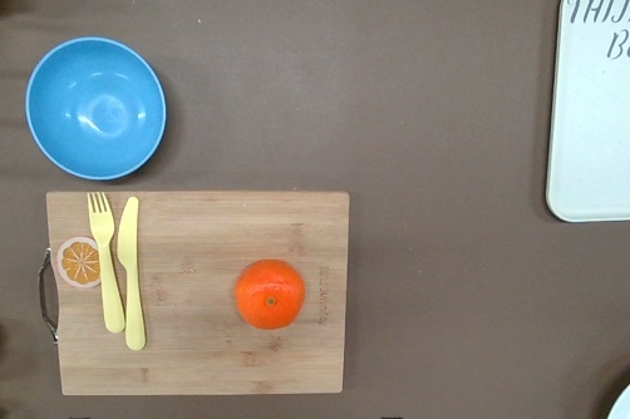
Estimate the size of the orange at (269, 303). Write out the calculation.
Physical size ≈ 7.2 cm
Opposite edges: (269, 259), (269, 329)
Size in the image = 329 - 259 = 70 px
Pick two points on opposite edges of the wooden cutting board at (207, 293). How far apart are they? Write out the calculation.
Physical size ≈ 32.0 cm
Opposite edges: (58, 293), (345, 293)
Size in the image = 345 - 58 = 287 px
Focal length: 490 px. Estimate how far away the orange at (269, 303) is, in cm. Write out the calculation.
Distance from the camera = focal length × physical size / size in the image = 490 × 7.2 / 70 = 50.4 cm
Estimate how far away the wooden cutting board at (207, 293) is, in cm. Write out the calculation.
Distance from the camera = focal length × physical size / size in the image = 490 × 32.0 / 287 = 54.6 cm
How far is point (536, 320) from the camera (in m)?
0.579
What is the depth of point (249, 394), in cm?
56.9
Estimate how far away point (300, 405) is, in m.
0.586
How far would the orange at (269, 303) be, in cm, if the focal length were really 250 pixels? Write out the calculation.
Distance from the camera = focal length × physical size / size in the image = 250 × 7.2 / 70 = 25.7 cm
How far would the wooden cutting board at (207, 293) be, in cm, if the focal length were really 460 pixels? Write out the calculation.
Distance from the camera = focal length × physical size / size in the image = 460 × 32.0 / 287 = 51.3 cm
